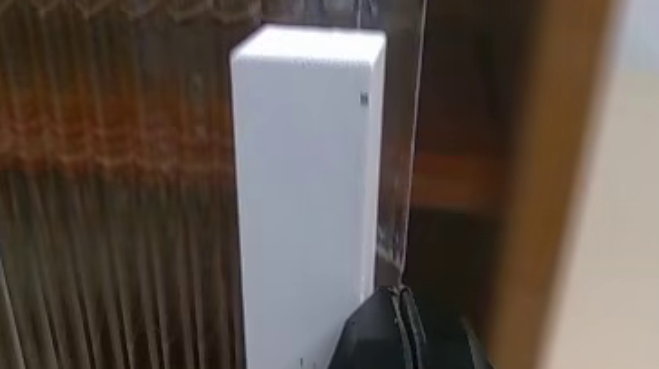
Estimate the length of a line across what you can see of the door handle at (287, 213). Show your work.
Physical size: about 1.8 cm
Edges: (238, 213), (377, 213)
Apparent size = 377 - 238 = 139 px
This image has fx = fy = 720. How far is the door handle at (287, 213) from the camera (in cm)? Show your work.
Distance = focal length * physical size / apparent size = 720 * 1.8 / 139 = 9.3 cm
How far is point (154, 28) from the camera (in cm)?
9.4
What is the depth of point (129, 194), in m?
0.105
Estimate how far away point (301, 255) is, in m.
0.093
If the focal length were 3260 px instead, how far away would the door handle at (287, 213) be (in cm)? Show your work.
Distance = focal length * physical size / apparent size = 3260 * 1.8 / 139 = 42.2 cm
